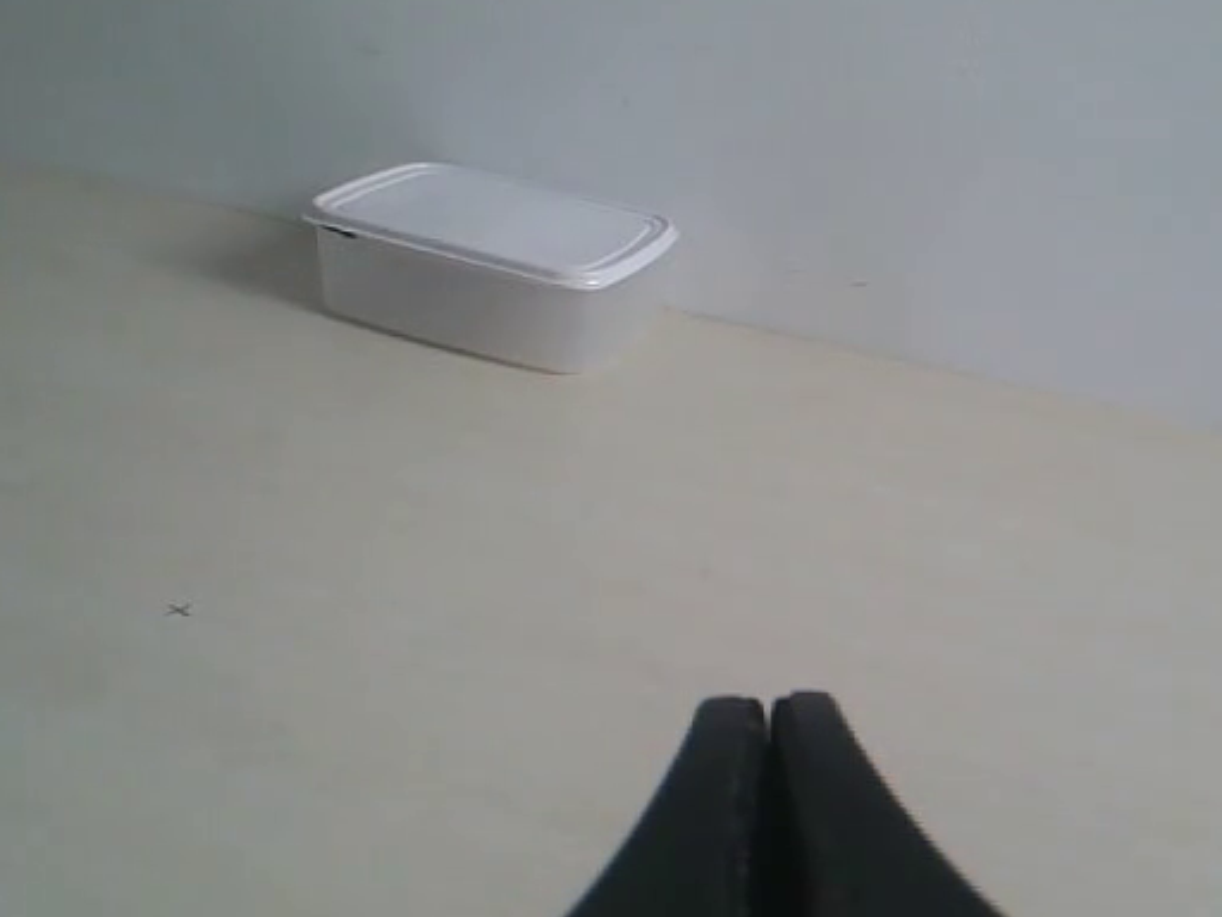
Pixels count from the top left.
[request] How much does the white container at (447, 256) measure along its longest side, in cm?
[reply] 19.6 cm
